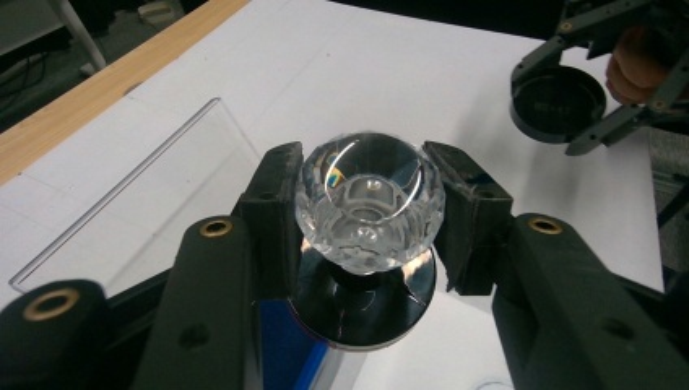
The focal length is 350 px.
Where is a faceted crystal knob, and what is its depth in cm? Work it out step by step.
Position in the image: (376, 207)
Edges: (370, 134), (370, 272)
Span in the image = 272 - 134 = 138 px
Real span ~ 3.8 cm
Distance from the camera = focal length * real span / span in the image = 350 * 3.8 / 138 = 9.6 cm
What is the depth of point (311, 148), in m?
0.319
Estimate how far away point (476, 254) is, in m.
0.084
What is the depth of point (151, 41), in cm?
46.6
